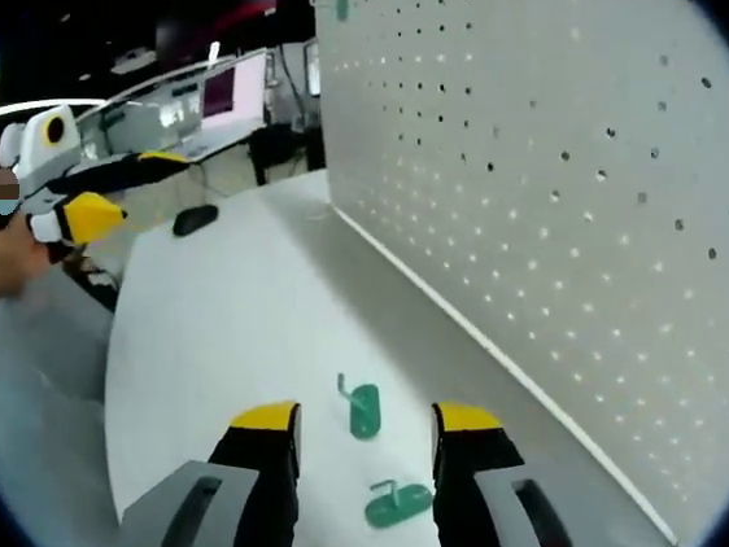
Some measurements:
Estimate how far from the lens the white table near (x=205, y=332) is. Round it. Write numbers in words.
ten inches

Estimate depth: the spot at pixel (x=426, y=44). Round it. Write numbers in words.
six inches

Give me the depth of the spot at pixel (x=572, y=122). Round it. Write numbers in words.
four inches

From the camera, how far is the spot at pixel (x=522, y=272)? Round it. Write numbers in words.
seven inches

